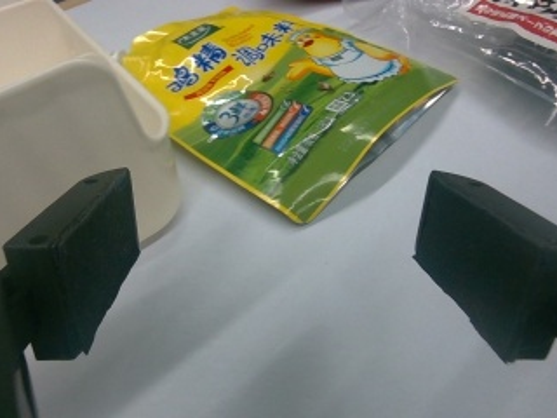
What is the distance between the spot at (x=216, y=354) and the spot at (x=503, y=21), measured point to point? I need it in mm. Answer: 252 mm
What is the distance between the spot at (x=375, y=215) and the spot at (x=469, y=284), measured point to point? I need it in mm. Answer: 92 mm
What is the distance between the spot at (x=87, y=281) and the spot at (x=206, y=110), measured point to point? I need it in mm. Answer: 159 mm
